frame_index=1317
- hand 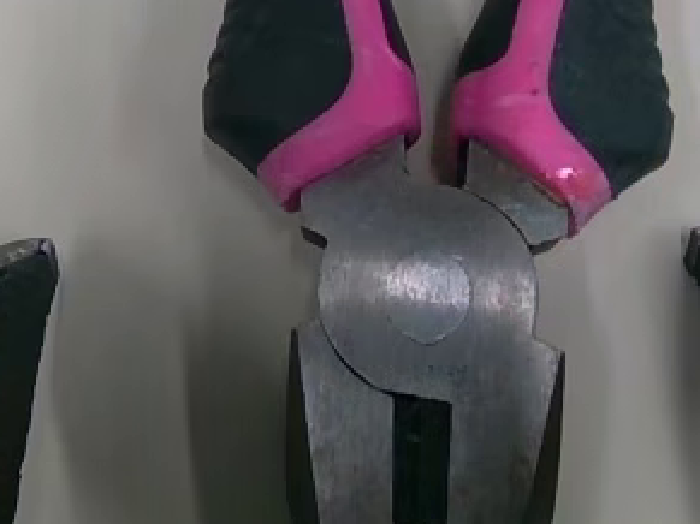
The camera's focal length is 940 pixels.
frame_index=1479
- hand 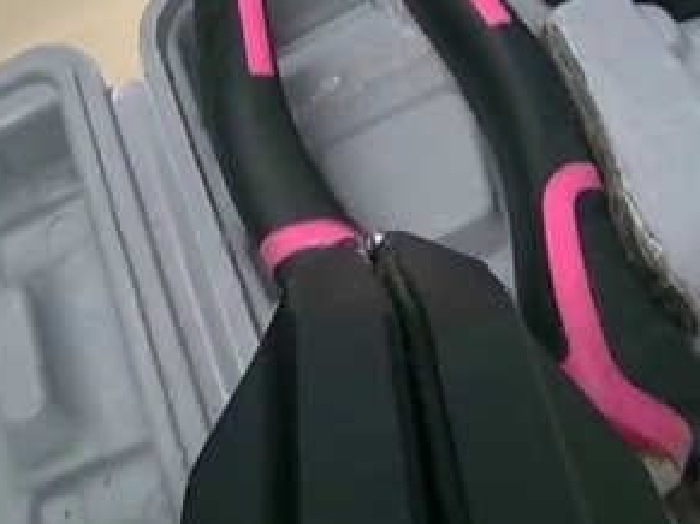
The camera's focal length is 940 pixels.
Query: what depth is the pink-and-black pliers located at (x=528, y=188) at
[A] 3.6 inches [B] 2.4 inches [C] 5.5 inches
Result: [C]
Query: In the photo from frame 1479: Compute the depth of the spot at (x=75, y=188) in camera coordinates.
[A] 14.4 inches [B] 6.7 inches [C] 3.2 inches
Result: [B]
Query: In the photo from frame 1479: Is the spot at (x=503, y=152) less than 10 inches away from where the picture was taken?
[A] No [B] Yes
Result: [B]
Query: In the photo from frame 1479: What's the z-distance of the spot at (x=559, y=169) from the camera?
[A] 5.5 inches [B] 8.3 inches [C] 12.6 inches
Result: [A]
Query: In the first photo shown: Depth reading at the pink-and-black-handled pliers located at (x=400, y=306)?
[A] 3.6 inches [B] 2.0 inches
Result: [A]
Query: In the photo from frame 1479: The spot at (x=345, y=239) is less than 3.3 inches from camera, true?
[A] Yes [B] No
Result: [B]
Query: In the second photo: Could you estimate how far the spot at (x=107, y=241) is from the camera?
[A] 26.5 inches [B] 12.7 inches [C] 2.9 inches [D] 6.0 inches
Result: [D]
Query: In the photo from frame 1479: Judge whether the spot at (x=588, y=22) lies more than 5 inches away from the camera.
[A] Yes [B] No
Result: [A]
